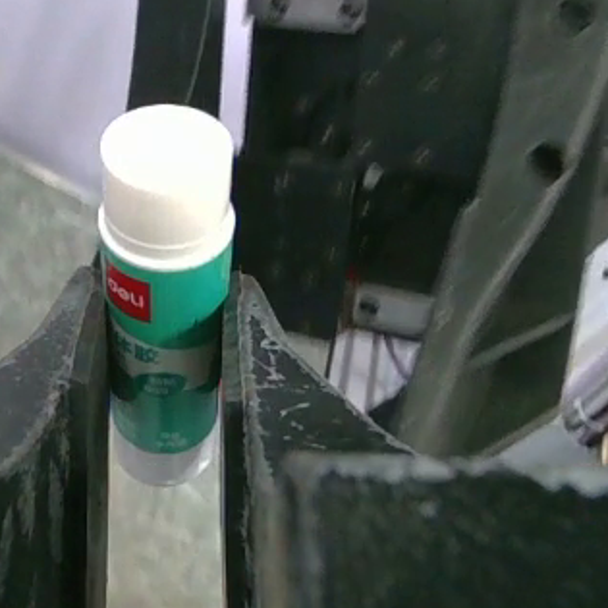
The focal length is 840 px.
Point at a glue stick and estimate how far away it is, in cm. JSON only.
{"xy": [165, 145], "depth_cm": 10.9}
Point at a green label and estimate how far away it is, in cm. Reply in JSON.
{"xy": [165, 305], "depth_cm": 11.6}
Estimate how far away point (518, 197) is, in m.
0.171
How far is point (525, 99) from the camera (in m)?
0.178
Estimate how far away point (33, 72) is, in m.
0.880
